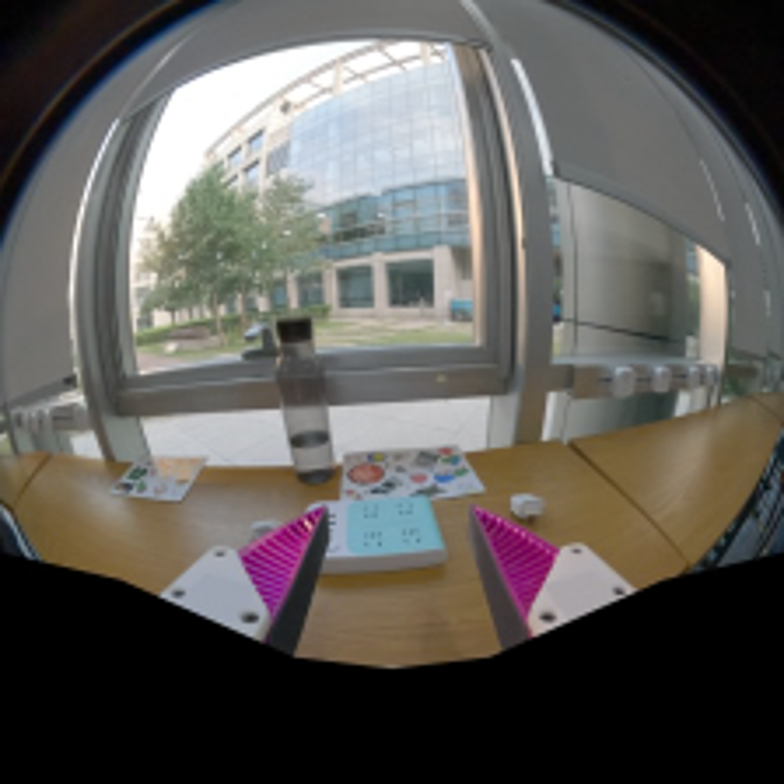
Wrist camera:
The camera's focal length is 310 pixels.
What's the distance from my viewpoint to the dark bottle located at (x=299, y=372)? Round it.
Around 41 cm.
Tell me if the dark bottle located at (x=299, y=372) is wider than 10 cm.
no
